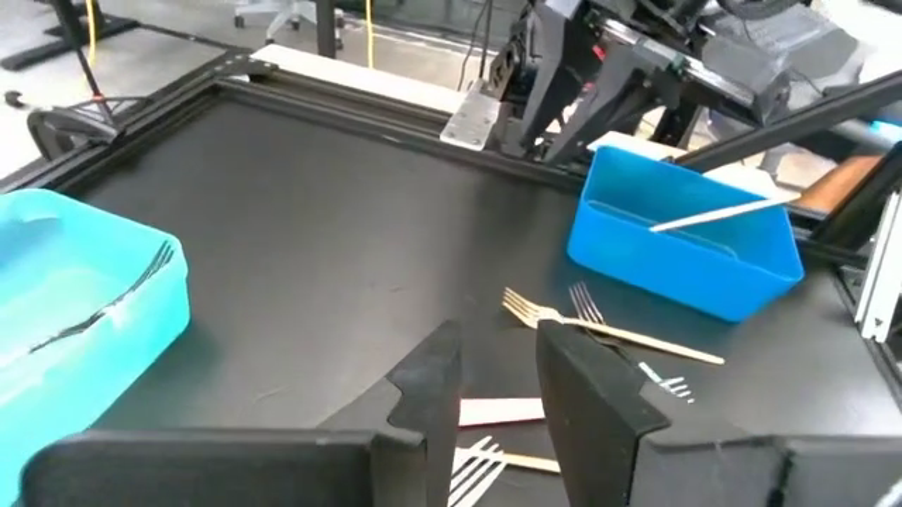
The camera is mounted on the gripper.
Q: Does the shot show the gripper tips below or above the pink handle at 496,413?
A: Above.
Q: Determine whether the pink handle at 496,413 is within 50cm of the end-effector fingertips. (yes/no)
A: Yes.
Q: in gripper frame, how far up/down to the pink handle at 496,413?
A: 14.2cm down.
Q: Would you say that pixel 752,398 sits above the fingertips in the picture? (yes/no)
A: No.
